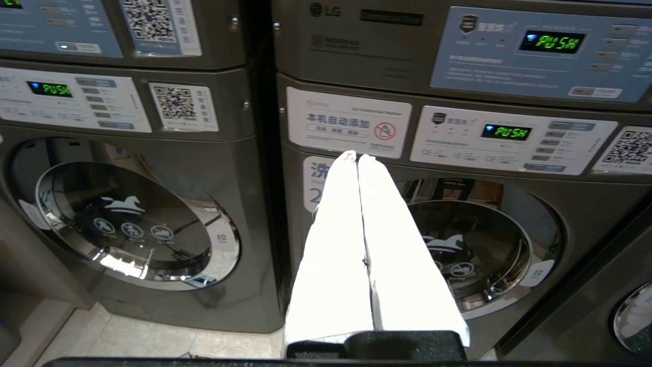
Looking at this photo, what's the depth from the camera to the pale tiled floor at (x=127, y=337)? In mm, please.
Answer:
1189 mm
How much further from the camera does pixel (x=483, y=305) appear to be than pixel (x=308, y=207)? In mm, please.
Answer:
177 mm
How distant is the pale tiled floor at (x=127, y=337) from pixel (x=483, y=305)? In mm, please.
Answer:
1196 mm
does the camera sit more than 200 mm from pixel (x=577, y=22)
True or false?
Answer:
true
